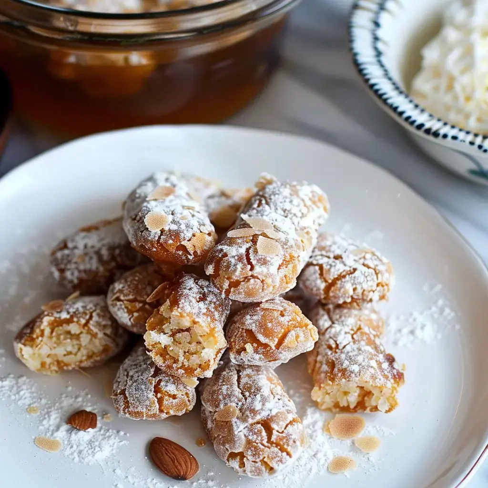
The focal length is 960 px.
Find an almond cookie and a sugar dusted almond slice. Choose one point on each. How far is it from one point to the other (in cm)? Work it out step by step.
Almond cookie: at (268, 241), depth ≈ 39.7 cm
Sugar dusted almond slice: at (346, 426), depth ≈ 40.7 cm
Difference in the image plane ≈ 8.5 cm
Depth difference = 40.7 − 39.7 = 1.0 cm
Distance = √(difference in the image plane² + depth difference²) = √(8.5² + 1.0²) = 8.6 cm
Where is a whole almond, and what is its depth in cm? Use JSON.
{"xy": [173, 459], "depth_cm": 39.4}
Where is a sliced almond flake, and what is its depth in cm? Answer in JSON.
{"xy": [258, 222], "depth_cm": 40.6}
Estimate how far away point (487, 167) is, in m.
0.497
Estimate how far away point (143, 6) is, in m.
0.498
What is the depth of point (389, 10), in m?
0.543
